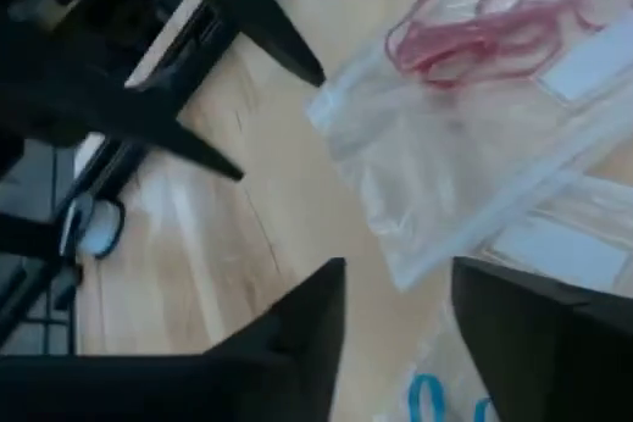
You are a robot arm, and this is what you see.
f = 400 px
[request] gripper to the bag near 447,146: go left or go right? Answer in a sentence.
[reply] Relative to the end effector, the bag near 447,146 falls on the right.
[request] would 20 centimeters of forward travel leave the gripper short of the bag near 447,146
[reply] no
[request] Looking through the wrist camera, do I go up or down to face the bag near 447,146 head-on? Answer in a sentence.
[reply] Per the wrist feed, pointing the jaws at the bag near 447,146 needs a move up.
